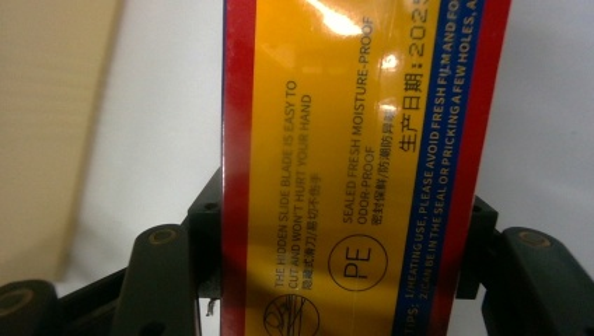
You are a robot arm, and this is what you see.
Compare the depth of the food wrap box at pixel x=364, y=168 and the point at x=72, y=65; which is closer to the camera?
The food wrap box at pixel x=364, y=168 is nearer.
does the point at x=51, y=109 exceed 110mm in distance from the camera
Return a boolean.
true
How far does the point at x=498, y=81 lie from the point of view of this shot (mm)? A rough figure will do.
Roughly 124mm from the viewpoint.
